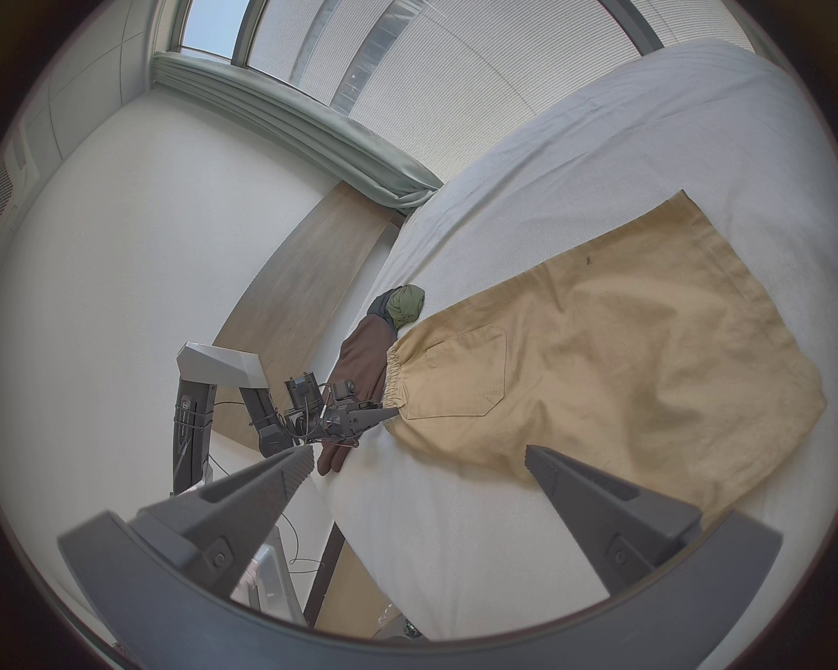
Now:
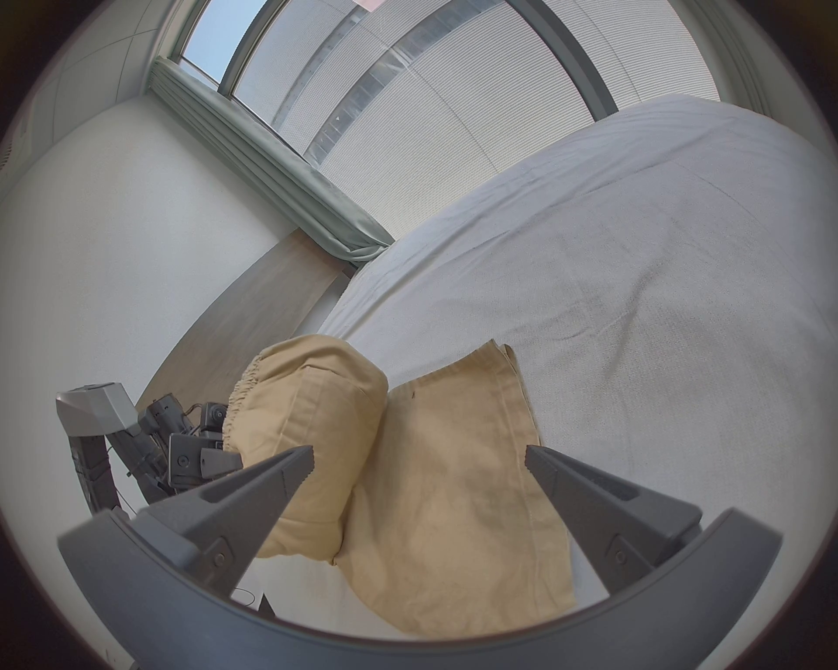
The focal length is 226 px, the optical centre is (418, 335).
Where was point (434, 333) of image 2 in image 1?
[528, 251]
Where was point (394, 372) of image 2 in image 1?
hidden
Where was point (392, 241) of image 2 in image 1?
[441, 184]
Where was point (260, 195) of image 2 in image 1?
[296, 154]
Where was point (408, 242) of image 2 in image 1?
[463, 180]
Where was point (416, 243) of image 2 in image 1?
[474, 179]
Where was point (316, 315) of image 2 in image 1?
[370, 265]
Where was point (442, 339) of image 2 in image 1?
[541, 253]
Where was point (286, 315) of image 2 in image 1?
[342, 267]
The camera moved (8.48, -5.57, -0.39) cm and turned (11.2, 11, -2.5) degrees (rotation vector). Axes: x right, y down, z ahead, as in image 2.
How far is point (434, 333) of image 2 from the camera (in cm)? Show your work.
Same point in image 1: (528, 251)
Lens distortion: too large to triangulate
Estimated depth ≈ 37.0 cm
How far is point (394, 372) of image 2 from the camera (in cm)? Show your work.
Same point in image 1: hidden, so can't triangulate
Estimated depth ≈ 37.7 cm
